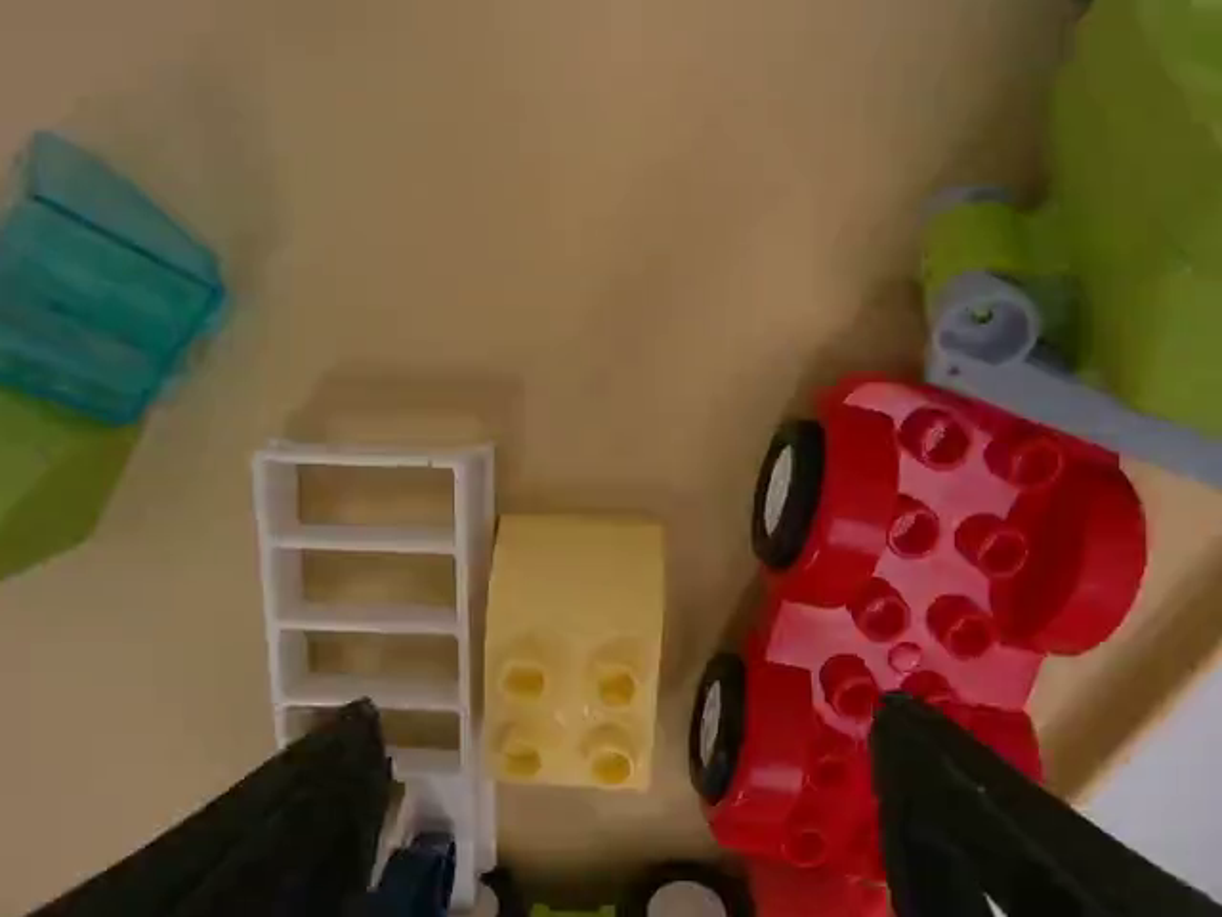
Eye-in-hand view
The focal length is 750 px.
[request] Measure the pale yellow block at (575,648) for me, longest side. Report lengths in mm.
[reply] Approximately 51mm
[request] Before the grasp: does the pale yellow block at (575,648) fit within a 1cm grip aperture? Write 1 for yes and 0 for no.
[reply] 0
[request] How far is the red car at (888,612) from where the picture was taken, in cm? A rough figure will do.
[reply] Approximately 13cm
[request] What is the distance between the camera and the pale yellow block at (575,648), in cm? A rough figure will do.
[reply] Approximately 14cm
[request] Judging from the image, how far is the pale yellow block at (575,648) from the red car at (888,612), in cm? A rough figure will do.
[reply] Approximately 6cm
